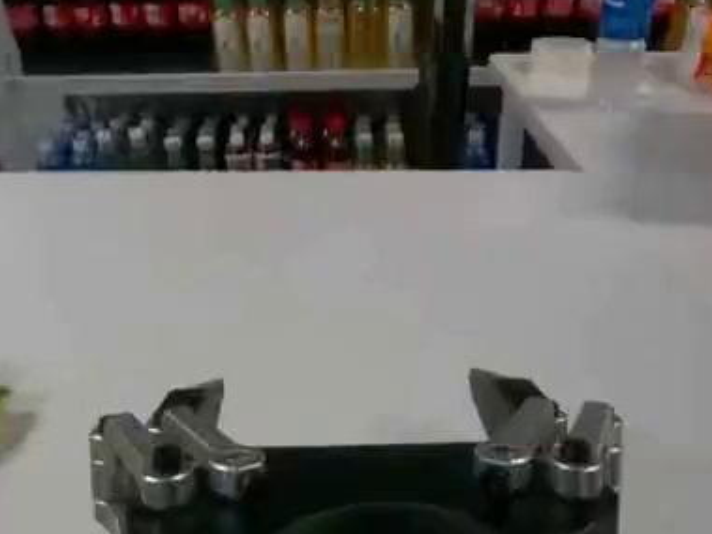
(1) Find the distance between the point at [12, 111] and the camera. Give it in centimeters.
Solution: 167.4 cm
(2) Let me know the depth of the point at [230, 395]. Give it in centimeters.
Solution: 36.6 cm
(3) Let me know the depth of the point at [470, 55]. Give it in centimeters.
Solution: 120.9 cm
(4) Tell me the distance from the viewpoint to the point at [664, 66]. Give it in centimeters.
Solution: 106.7 cm
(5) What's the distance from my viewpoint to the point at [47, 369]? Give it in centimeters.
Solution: 38.6 cm
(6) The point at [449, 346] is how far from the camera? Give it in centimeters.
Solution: 40.6 cm
